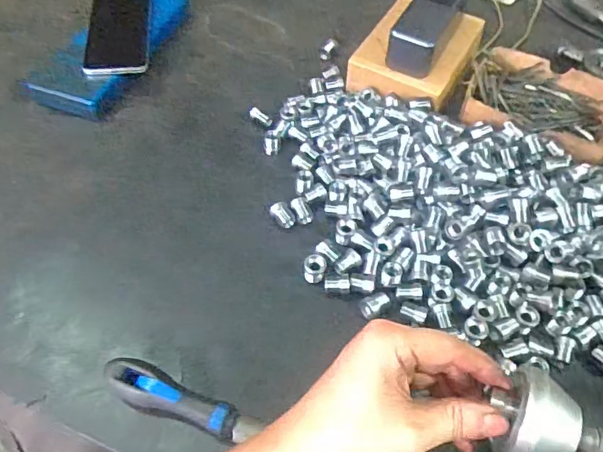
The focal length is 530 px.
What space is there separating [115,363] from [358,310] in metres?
0.213

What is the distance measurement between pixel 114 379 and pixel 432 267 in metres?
0.298

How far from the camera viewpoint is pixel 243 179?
0.590 meters

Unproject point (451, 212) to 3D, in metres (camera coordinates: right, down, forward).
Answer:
(0.149, -0.014, 0.527)

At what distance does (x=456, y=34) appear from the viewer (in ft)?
2.135

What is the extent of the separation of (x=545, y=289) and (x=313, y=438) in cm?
32.1

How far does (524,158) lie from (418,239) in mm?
165

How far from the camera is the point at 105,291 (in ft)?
1.619

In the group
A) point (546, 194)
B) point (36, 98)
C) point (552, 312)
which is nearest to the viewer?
point (552, 312)

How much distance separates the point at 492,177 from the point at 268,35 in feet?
1.305

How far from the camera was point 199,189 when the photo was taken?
57.5 cm

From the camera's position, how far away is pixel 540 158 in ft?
1.863

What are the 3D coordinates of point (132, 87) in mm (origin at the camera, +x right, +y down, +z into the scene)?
(-205, -169, 644)

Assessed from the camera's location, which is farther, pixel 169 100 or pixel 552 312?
pixel 169 100

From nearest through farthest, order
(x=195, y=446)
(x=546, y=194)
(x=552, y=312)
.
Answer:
(x=195, y=446) → (x=552, y=312) → (x=546, y=194)

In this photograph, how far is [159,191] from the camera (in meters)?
0.564

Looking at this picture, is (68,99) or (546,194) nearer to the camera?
(546,194)

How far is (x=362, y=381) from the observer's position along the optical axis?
268 mm

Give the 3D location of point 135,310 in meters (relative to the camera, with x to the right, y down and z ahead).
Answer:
(-0.152, 0.077, 0.490)

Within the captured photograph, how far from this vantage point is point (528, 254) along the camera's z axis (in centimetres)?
50.6

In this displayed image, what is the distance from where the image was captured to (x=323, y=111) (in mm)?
628

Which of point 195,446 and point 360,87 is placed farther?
point 360,87

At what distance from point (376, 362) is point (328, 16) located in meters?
0.637
